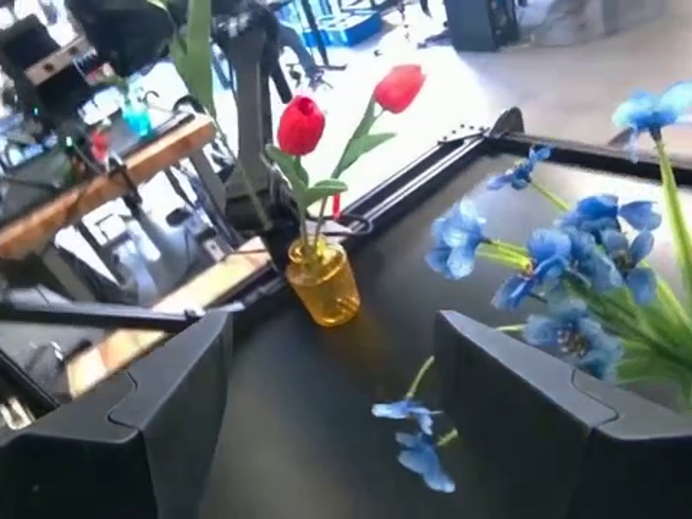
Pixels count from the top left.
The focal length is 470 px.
Do you think point [567, 68] or the loose blue sprig at [426, 460] is closer to the camera?
A. point [567, 68]
B. the loose blue sprig at [426, 460]
-> B
Guess how far point [169, 193] is from the lens.
A. 5.3 metres
B. 2.7 metres
-> B
what depth is point [49, 58] at
A. 0.1 metres
B. 0.6 metres
C. 0.3 metres
D. 1.2 metres
-> C
Say the depth of point [436, 111].
A. 0.7 metres
B. 2.9 metres
C. 1.4 metres
-> B
Who's closer to the camera, point [596, 130] or point [637, 240]?
A. point [637, 240]
B. point [596, 130]
-> A
Distance of point [170, 221] from camera < 1 metre?
A. Yes
B. No
-> B
What is the distance between point [637, 240] and point [567, 68], measured point to point?
A. 3.0 metres
B. 10.2 metres
C. 5.6 metres
D. 18.9 metres
-> A
